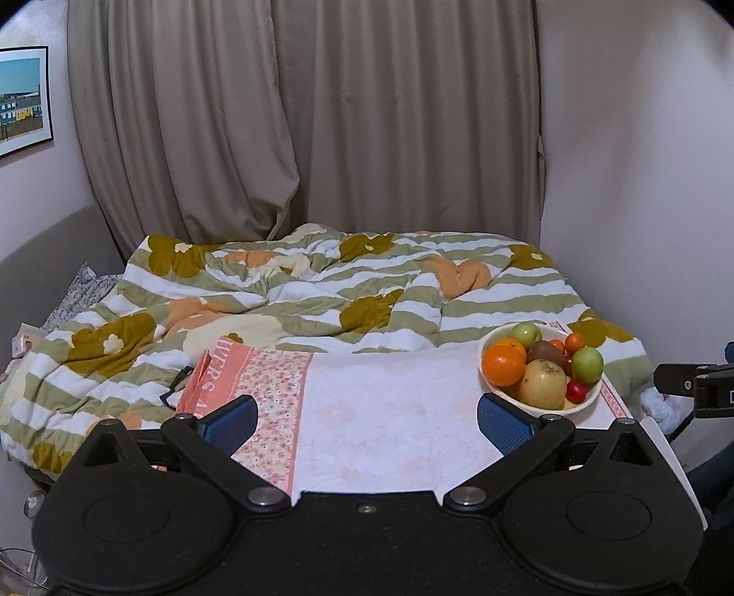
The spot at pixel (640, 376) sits 59.4cm from the camera.
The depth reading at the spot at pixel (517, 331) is 50.0cm.
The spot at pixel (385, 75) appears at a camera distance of 118.0cm.
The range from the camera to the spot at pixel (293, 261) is 122.8cm.
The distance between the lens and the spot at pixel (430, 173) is 142.9cm.
